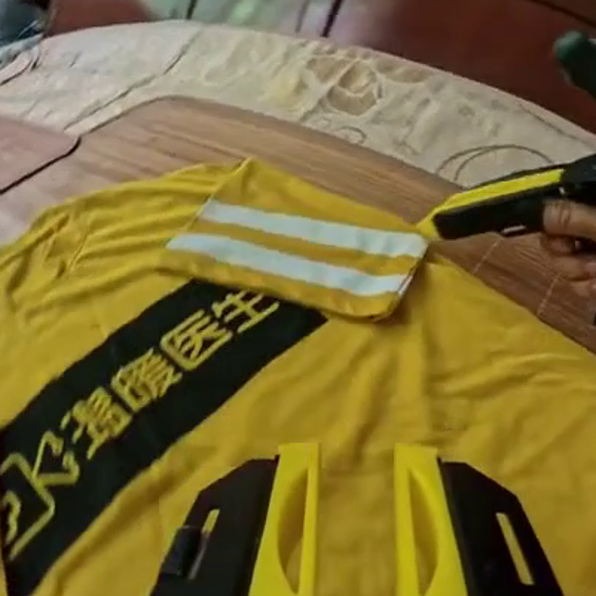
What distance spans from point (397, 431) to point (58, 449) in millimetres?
203

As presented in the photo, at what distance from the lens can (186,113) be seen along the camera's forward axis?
23.25 inches

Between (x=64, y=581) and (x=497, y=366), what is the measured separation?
0.978 feet

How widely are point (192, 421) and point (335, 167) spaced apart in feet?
1.081

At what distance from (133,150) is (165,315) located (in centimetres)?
30.9

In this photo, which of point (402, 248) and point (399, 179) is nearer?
point (402, 248)

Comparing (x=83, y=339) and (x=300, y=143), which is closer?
(x=83, y=339)

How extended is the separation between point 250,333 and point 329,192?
0.598 ft

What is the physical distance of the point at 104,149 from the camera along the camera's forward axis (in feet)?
1.704

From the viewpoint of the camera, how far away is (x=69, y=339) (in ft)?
0.929

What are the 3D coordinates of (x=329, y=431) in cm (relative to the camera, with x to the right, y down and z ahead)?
(1.7, 7.5, 22.9)

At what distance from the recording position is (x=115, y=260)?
345mm

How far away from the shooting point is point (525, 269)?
1.168ft

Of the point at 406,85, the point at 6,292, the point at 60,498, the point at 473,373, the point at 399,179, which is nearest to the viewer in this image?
the point at 60,498

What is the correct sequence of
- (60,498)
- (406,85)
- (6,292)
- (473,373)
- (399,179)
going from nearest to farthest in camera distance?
(60,498), (473,373), (6,292), (399,179), (406,85)

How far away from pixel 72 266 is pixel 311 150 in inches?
11.27

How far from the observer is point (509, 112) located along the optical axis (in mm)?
483

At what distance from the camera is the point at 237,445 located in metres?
0.223

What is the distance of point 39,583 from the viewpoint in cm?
16.2

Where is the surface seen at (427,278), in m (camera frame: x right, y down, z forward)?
(0.101, -0.019, 0.330)

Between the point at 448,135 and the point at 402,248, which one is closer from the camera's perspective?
the point at 402,248

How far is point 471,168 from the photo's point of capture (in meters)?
0.470

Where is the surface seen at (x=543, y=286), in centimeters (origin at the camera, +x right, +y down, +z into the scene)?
(21.4, -2.4, 34.2)
